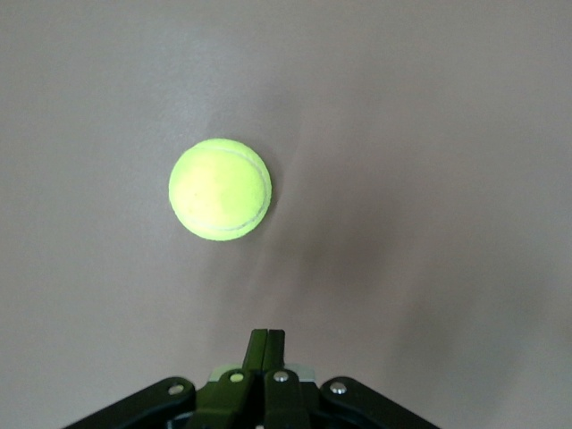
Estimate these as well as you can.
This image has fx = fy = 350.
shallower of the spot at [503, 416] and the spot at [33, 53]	the spot at [33, 53]
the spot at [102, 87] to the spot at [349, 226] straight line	0.20 m
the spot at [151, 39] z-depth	0.23 m
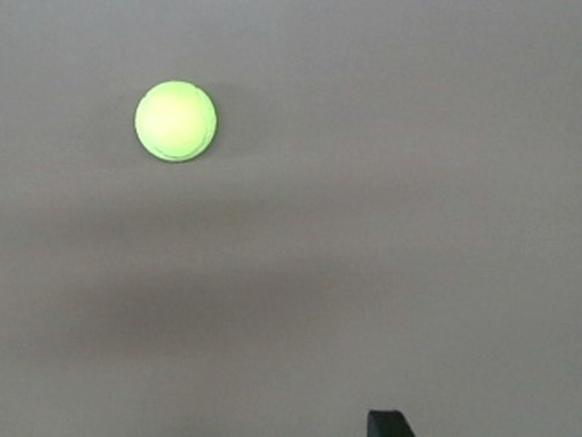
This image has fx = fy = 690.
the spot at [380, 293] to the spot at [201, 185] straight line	0.19 m
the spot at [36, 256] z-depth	0.60 m
